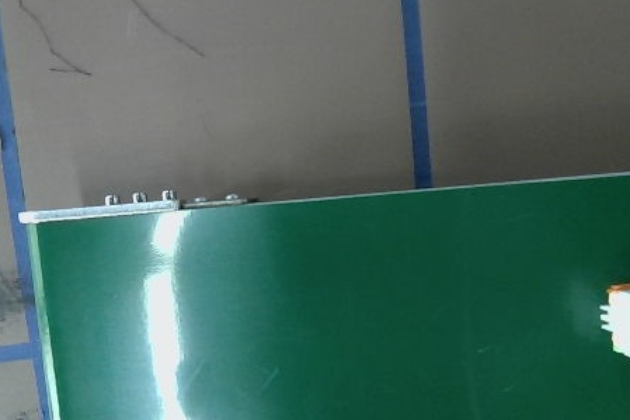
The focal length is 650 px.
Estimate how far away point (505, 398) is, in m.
0.33
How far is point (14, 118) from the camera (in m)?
0.38
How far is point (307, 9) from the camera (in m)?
0.37
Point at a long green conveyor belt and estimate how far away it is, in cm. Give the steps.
Location: (392, 342)
Endpoints: (47, 369), (600, 326)
Apparent span = √((600 - 47)² + (369 - 326)²) = 555 px
Actual span ≈ 27.7 cm
Distance = focal length · actual span / apparent span = 650 · 27.7 / 555 = 32.4 cm
